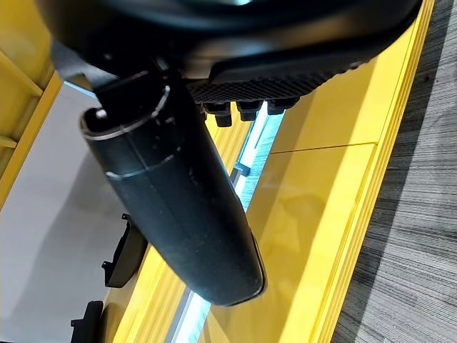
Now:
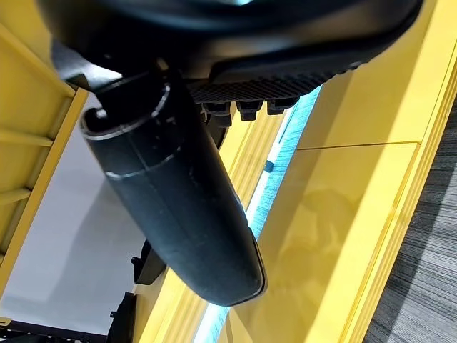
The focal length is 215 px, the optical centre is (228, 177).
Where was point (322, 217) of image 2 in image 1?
[294, 215]
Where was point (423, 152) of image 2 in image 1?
[379, 152]
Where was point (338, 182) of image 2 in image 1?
[307, 182]
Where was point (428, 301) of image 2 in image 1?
[392, 290]
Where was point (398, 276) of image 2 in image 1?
[365, 269]
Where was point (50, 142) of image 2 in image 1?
[14, 143]
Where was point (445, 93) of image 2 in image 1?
[397, 98]
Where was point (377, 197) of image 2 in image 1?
[341, 194]
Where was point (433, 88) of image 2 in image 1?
[387, 95]
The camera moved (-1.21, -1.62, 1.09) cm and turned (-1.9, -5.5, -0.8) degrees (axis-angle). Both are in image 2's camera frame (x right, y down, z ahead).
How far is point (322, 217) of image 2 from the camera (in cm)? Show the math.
Same point in image 1: (294, 215)
Lens distortion: small
Without the rotation = (294, 215) rotated by (1.9, 5.5, 0.8) degrees = (316, 210)
Shift in y = 210 - 217 = -7 px, too small to triangulate
Depth: about 59.1 cm
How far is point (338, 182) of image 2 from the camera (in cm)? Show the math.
Same point in image 1: (307, 182)
Lens distortion: small
Without the rotation = (307, 182) rotated by (1.9, 5.5, 0.8) degrees = (331, 176)
Shift in x = 331 - 338 = -7 px, too small to triangulate
Depth: about 59.5 cm
